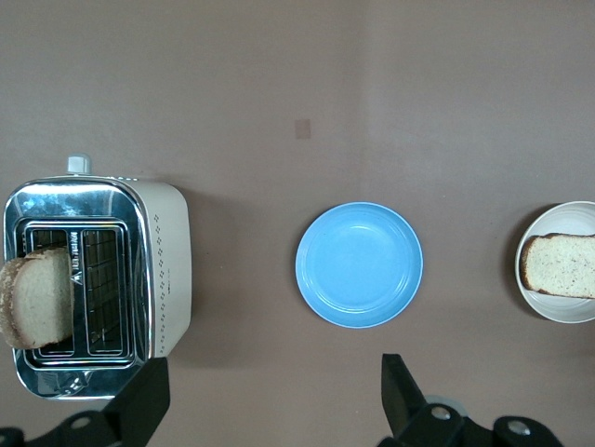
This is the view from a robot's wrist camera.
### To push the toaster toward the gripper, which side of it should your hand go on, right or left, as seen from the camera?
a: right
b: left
b

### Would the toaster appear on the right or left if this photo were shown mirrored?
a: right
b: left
a

